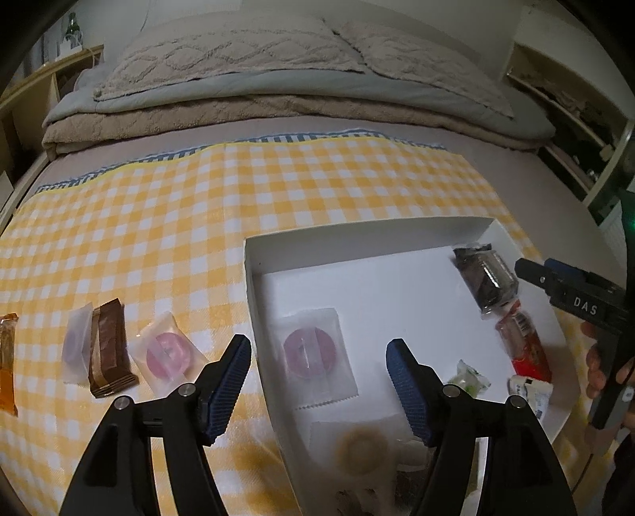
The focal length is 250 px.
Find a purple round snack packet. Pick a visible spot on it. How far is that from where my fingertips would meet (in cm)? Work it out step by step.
Where the fingertips would meet: pixel (315, 342), depth ≈ 13.1 cm
Purple round snack packet: pixel (314, 353), depth ≈ 17.7 cm
Forward = object depth - fingertip depth = 17.7 - 13.1 = 4.6 cm
Right of the fingertips ≈ -0.1 cm
Down from the fingertips ≈ 2.1 cm
Total distance = √(forward² + right² + down²) = √(4.6² + (-0.1)² + 2.1²) = 5.1 cm
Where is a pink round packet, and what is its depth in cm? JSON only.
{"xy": [167, 353], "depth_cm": 16.3}
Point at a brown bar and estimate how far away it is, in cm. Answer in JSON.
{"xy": [109, 347], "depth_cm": 15.1}
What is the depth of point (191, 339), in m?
0.173
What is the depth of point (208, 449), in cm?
13.0
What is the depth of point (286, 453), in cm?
13.2
